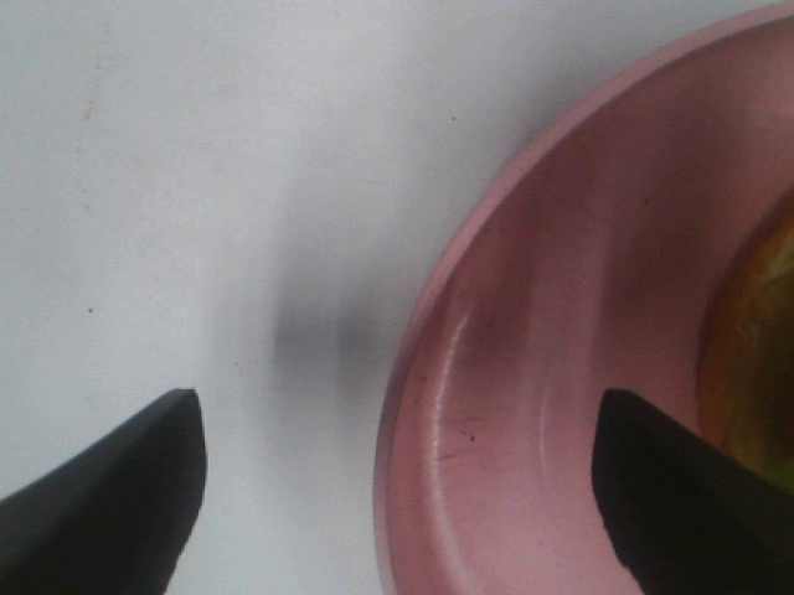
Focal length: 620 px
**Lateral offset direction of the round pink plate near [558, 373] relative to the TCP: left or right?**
right

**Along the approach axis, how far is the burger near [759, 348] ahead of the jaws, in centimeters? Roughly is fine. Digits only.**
3

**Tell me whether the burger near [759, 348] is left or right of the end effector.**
right

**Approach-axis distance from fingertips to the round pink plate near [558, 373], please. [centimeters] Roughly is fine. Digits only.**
4

